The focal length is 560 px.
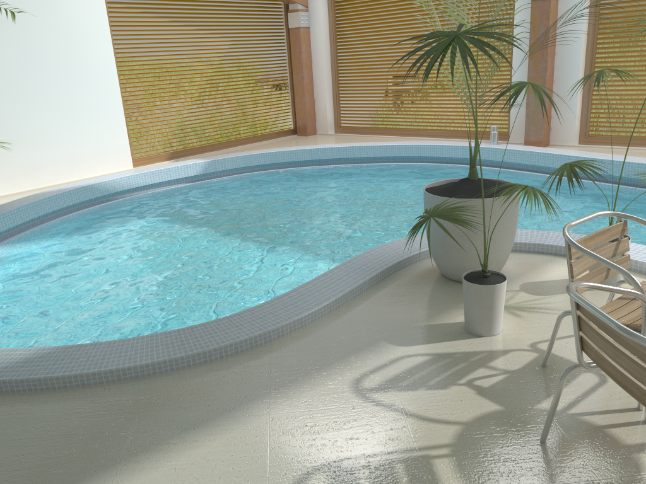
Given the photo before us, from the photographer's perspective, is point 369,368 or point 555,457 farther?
point 369,368

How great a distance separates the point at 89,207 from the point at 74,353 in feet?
17.8

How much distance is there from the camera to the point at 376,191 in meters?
7.89

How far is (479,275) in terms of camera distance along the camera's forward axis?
3.20 metres

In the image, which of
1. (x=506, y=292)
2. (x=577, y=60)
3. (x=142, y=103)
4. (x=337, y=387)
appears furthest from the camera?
(x=142, y=103)

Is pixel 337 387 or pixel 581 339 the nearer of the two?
pixel 581 339

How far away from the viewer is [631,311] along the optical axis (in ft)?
8.61

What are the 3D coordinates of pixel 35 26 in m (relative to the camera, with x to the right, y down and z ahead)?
(-4.02, -3.02, 7.81)

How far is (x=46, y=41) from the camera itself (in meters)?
7.96

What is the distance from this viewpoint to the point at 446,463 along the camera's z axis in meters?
2.24

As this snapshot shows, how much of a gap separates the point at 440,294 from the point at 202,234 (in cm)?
343

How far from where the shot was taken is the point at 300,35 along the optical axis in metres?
11.3

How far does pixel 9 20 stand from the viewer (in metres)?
7.55

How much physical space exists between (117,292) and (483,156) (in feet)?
20.4

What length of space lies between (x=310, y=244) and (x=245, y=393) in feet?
10.2

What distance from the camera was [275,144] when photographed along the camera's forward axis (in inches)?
440

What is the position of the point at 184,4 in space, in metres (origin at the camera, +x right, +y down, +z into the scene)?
(-2.49, -4.28, 10.08)

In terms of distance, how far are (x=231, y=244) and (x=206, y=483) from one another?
3918 millimetres

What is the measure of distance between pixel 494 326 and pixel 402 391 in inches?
30.5

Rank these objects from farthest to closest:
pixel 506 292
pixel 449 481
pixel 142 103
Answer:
pixel 142 103, pixel 506 292, pixel 449 481

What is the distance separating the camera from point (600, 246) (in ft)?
12.0

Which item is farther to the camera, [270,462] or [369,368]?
[369,368]

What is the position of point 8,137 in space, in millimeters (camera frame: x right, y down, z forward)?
(-4371, -1460, 7776)
